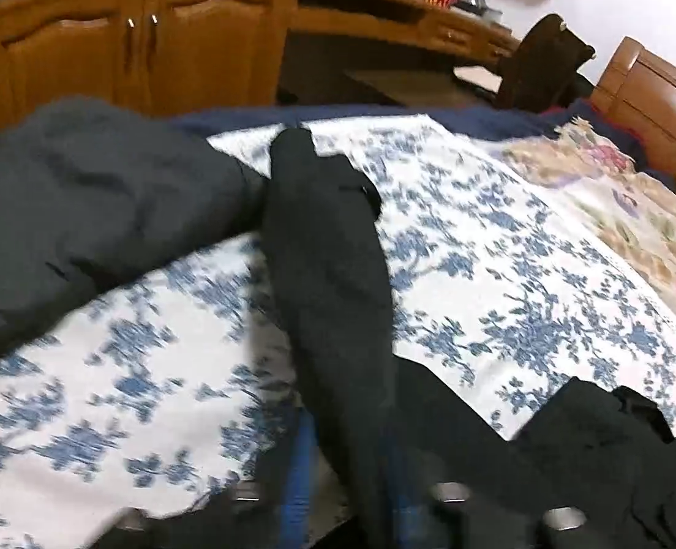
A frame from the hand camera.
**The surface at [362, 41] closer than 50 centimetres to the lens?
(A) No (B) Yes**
(A)

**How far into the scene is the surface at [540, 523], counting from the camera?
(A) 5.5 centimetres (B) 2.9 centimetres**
(A)

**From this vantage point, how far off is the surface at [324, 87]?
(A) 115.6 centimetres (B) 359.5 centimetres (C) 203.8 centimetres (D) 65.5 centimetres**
(A)

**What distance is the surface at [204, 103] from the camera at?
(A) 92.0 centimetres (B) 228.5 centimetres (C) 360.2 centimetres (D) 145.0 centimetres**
(A)

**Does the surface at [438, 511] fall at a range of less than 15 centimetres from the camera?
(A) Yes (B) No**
(A)

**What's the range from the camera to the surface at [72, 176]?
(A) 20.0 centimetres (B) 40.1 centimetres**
(A)

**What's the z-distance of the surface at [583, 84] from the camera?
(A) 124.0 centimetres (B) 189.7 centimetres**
(A)

